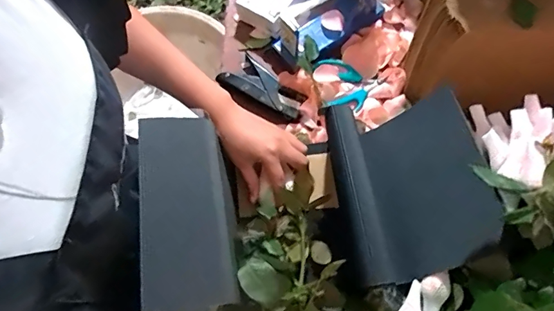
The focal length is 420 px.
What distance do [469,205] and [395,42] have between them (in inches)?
13.93

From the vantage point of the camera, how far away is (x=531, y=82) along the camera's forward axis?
0.545 m

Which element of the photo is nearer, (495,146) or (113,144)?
(113,144)

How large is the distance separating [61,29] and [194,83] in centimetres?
27.9

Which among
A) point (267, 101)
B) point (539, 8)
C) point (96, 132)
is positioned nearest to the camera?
point (96, 132)

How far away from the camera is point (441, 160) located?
0.529m

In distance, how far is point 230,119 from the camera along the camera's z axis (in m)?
0.565

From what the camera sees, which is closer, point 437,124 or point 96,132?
point 96,132

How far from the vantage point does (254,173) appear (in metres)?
0.574

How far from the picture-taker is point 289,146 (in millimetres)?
578

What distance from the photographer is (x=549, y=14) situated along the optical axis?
52.2 cm

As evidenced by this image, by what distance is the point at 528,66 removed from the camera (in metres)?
0.540

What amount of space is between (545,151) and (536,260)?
0.373 ft

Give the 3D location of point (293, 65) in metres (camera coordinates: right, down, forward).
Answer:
(0.028, -0.155, 0.726)

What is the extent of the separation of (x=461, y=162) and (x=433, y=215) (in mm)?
74

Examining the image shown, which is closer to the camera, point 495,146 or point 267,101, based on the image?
point 495,146

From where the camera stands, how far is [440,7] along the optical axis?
1.832ft

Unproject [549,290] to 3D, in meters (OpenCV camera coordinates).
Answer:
(0.263, 0.131, 0.419)

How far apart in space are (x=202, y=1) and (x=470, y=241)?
1.703 metres

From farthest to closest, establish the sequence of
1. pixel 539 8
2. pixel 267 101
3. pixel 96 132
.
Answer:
pixel 267 101 > pixel 539 8 > pixel 96 132

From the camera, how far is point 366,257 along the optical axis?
0.466 metres

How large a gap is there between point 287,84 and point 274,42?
75 mm

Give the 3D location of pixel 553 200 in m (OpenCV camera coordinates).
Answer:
(0.271, 0.044, 0.424)
